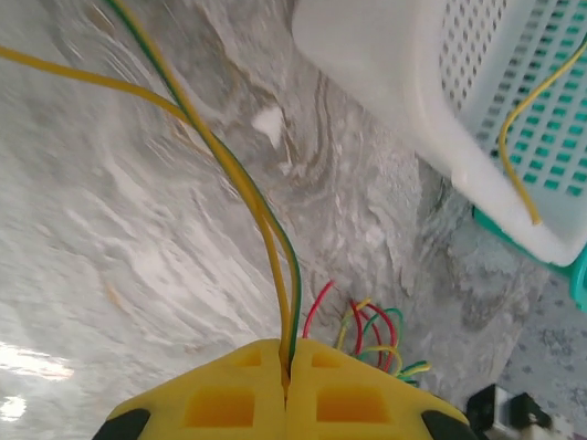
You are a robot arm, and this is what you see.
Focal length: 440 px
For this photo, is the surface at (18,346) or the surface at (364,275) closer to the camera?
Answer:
the surface at (18,346)
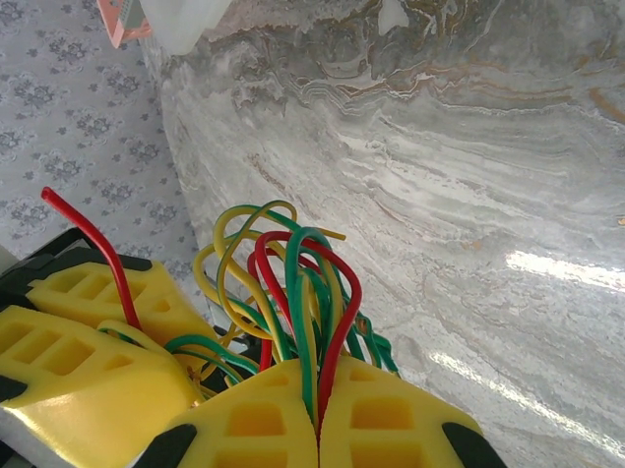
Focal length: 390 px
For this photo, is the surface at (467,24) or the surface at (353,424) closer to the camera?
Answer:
the surface at (353,424)
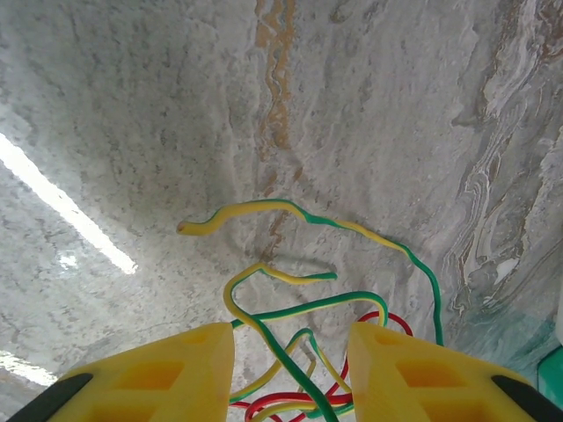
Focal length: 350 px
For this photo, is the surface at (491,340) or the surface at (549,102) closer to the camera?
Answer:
the surface at (549,102)
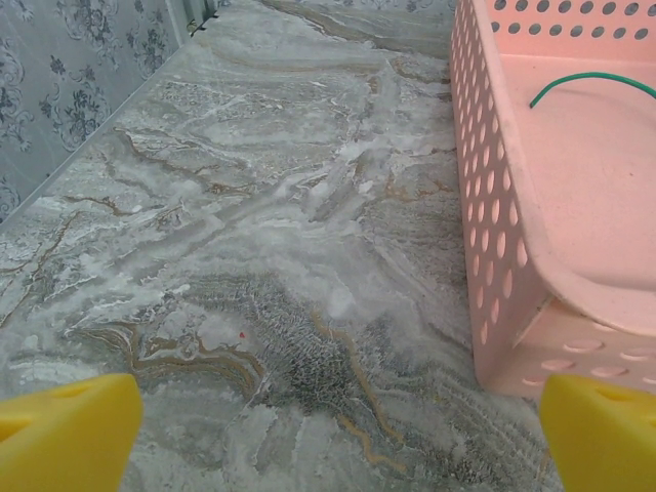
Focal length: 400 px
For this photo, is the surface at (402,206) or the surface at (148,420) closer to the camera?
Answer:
the surface at (148,420)
